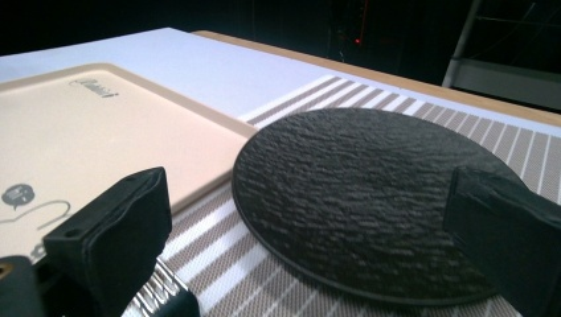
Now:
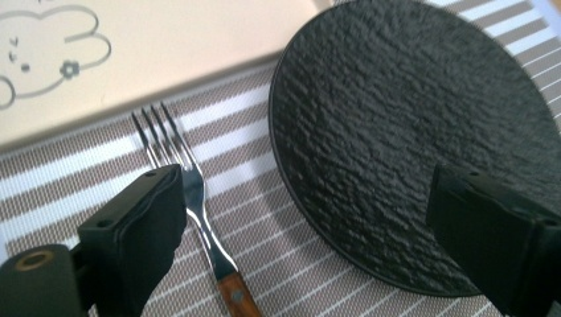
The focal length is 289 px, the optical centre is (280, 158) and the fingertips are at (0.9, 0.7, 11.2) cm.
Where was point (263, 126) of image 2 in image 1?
[239, 229]
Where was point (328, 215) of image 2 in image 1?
[331, 268]
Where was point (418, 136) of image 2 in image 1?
[374, 185]
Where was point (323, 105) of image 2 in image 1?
[283, 191]
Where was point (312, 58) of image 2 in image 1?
[259, 164]
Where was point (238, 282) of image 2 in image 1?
out of view
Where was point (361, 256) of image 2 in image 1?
[385, 292]
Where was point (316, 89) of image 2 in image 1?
[272, 182]
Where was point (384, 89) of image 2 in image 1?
[327, 165]
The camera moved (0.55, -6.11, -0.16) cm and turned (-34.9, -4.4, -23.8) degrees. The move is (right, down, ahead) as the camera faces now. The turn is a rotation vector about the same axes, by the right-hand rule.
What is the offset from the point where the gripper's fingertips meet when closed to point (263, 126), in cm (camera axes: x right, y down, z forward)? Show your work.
In image 1: (239, 229)
Lens distortion: small
Corrected for the turn = (239, 229) rotated by (34.9, 4.4, 23.8) degrees = (272, 32)
Shift in y = 32 - 126 = -94 px
Pixels from centre = 32 - 158 = -126 px
Depth = (focal length * move down - pixels from centre * move ahead) / shift = (289 * (-6.11) - (-126) * (-0.16)) / (-94) = (-1765.79 - 20.16) / (-94) = -1785.95 / (-94) = 19.0 cm
Right of the camera = (x - centre x) * depth / focal length = (263 - 280) * 19.0 / 289 = -1.1 cm
Down from the camera = (y - centre y) * depth / focal length = (126 - 158) * 19.0 / 289 = -2.1 cm
From the fingertips = (right, down, depth) - fingertips = (-1.1, -2.1, 19.0) - (0.9, 0.7, 11.2) = (-2.0, -2.8, 7.8) cm
If I closed now, would that point be between the fingertips? no
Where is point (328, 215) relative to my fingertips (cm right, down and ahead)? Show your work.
In image 1: (331, 268)
Lens distortion: small
Corrected for the turn = (331, 268) rotated by (34.9, 4.4, 23.8) degrees = (340, 106)
Shift in y = 106 - 215 = -109 px
Pixels from centre = 106 - 158 = -52 px
Depth = (focal length * move down - pixels from centre * move ahead) / shift = (289 * (-6.11) - (-52) * (-0.16)) / (-109) = (-1765.79 - 8.32) / (-109) = -1774.11 / (-109) = 16.3 cm
Right of the camera = (x - centre x) * depth / focal length = (328 - 280) * 16.3 / 289 = 2.7 cm
Down from the camera = (y - centre y) * depth / focal length = (215 - 158) * 16.3 / 289 = 3.2 cm
From the fingertips = (right, down, depth) - fingertips = (2.7, 3.2, 16.3) - (0.9, 0.7, 11.2) = (1.8, 2.5, 5.1) cm
If I closed now, would that point be between the fingertips? no
